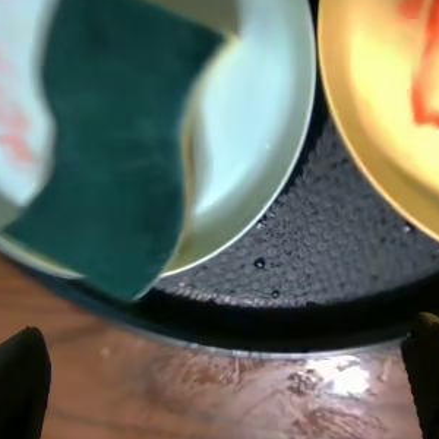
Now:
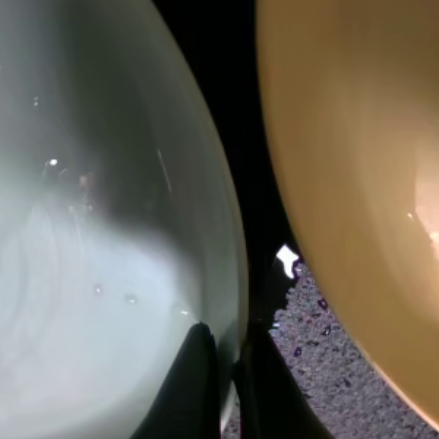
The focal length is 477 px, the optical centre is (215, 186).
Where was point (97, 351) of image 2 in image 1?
[213, 173]
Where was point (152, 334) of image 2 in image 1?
[246, 161]
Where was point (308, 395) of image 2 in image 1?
[320, 220]
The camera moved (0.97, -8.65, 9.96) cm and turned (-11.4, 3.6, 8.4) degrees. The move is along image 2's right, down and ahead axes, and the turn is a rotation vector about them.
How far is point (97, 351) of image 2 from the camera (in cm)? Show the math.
Same point in image 1: (213, 173)
Lens distortion: small
With the camera's turn undone = (213, 173) rotated by (11.4, -3.6, -8.4) degrees = (174, 79)
Parallax in y = 79 - 351 = -272 px
Pixels from centre = 79 - 186 = -107 px
Depth = (focal length * move down - pixels from centre * move ahead) / parallax = (477 * (-8.65) - (-107) * 9.96) / (-272) = (-4126.05 - (-1065.72)) / (-272) = -3060.33 / (-272) = 11.3 cm
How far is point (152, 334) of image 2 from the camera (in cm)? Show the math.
Same point in image 1: (246, 161)
Lens distortion: small
With the camera's turn undone = (246, 161) rotated by (11.4, -3.6, -8.4) degrees = (205, 62)
Parallax in y = 62 - 334 = -272 px
Pixels from centre = 62 - 186 = -124 px
Depth = (focal length * move down - pixels from centre * move ahead) / parallax = (477 * (-8.65) - (-124) * 9.96) / (-272) = (-4126.05 - (-1235.04)) / (-272) = -2891.01 / (-272) = 10.6 cm
